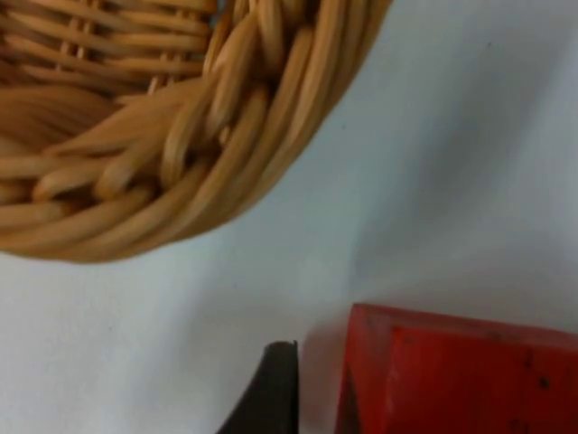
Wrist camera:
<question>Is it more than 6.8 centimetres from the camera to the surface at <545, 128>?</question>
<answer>yes</answer>
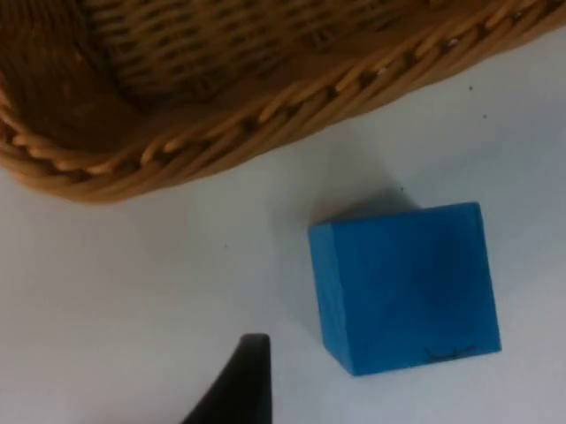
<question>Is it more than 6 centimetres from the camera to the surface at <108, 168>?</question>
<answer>yes</answer>
